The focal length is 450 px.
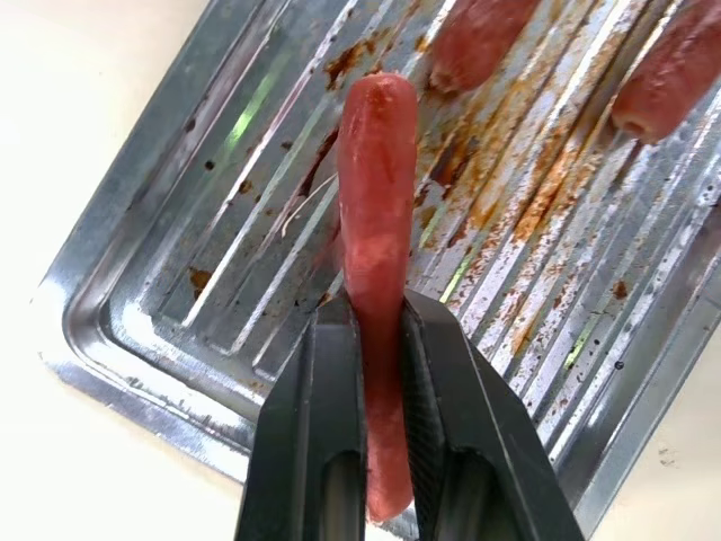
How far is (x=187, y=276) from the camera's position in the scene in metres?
0.115

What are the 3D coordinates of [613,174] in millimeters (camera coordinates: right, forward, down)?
(71, 122, -26)

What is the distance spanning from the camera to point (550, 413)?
0.393ft

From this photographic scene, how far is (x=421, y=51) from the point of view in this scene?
0.115 m

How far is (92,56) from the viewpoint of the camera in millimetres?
112

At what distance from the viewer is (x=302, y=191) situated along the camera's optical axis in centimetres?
11.4

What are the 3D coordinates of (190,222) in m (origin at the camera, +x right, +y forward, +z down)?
(-0.042, 0.114, -0.012)

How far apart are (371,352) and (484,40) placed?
8.6cm

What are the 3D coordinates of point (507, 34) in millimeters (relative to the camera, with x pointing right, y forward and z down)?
(39, 114, -61)

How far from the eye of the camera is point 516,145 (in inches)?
4.73

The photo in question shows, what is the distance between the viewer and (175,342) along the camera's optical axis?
0.372 feet

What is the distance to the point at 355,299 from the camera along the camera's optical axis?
0.287ft

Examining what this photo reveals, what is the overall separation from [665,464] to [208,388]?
0.127 meters

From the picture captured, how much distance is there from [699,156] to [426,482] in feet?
0.392

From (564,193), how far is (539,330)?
0.038 meters

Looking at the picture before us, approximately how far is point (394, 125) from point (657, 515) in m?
0.129

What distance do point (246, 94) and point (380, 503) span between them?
101 mm

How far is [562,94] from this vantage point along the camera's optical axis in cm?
12.1
